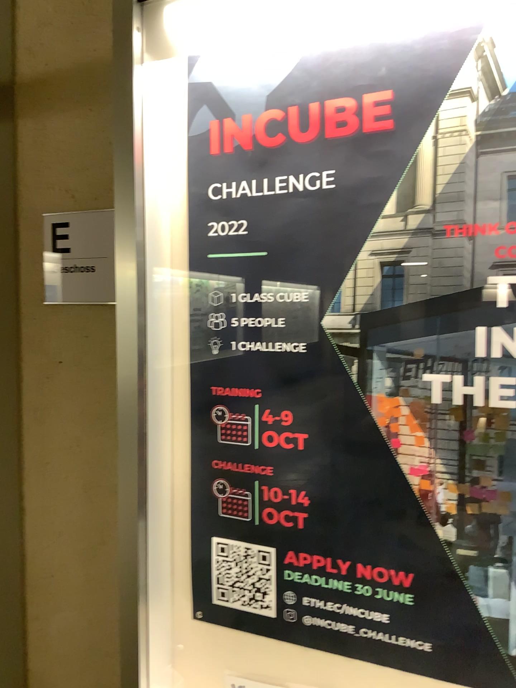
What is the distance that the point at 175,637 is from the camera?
1233mm

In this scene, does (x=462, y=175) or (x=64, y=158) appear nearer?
(x=462, y=175)

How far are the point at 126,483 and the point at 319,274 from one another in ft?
1.80

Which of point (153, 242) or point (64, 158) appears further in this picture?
point (64, 158)

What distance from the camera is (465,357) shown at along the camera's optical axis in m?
0.96

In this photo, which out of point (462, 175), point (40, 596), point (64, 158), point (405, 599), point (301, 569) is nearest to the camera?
point (462, 175)

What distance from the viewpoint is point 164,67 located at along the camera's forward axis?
45.1 inches

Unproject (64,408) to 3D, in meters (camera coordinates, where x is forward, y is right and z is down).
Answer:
(1.37, -0.46, 0.17)

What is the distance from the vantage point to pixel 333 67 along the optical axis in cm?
102

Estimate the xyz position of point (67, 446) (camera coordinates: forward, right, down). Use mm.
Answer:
(1377, -455, 263)

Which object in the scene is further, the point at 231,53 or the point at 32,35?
the point at 32,35

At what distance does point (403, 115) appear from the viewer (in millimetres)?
978

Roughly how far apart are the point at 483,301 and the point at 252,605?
73 centimetres

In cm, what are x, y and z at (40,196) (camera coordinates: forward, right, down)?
(138, -52, -34)

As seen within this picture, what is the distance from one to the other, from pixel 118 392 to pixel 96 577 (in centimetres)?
55

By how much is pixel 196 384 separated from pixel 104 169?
20.7 inches

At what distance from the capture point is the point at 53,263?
136cm

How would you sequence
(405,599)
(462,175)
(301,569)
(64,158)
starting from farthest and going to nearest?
(64,158), (301,569), (405,599), (462,175)

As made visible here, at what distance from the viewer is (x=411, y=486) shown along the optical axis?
1009 mm

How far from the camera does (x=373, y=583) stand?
1047 millimetres

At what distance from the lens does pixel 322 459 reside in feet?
3.55

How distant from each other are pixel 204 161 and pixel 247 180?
0.10 m

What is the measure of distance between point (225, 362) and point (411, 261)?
0.41 meters
